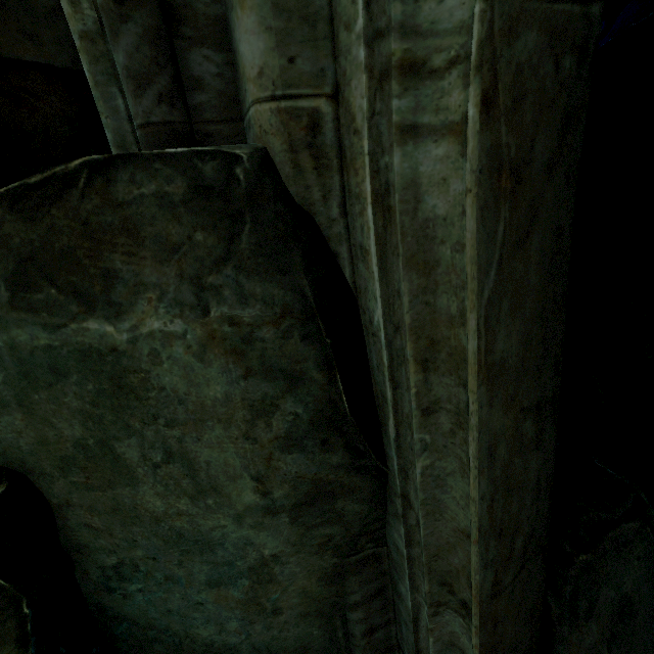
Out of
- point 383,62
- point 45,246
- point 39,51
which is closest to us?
point 383,62

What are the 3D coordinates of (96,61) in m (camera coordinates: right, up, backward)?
(-0.73, 0.84, -1.03)

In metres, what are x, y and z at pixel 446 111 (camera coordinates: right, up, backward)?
(0.25, 0.45, -0.69)

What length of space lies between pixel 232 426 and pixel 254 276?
0.43 meters

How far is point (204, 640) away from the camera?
50.4 inches

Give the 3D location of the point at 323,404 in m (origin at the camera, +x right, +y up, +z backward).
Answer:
(-0.01, -0.22, -0.93)

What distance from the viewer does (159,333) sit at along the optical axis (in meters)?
0.83

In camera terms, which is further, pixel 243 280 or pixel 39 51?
pixel 39 51

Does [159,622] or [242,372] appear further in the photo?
[159,622]

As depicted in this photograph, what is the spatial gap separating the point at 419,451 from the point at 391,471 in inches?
6.2

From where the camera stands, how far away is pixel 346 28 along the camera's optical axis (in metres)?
0.71

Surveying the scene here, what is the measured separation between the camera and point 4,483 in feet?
2.94

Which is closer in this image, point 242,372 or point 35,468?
point 242,372

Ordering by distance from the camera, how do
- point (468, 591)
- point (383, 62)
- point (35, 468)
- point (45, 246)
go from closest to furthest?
point (383, 62), point (45, 246), point (35, 468), point (468, 591)

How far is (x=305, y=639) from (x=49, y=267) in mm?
1704

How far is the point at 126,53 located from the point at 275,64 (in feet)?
1.27

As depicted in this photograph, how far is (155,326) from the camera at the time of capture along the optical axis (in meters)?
0.83

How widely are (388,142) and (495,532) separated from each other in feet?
3.67

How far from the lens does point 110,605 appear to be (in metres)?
1.19

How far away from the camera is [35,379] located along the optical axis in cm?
85

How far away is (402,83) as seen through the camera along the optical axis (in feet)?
2.23

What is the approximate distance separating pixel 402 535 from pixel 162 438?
2.79 feet

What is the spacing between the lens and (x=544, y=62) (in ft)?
2.07
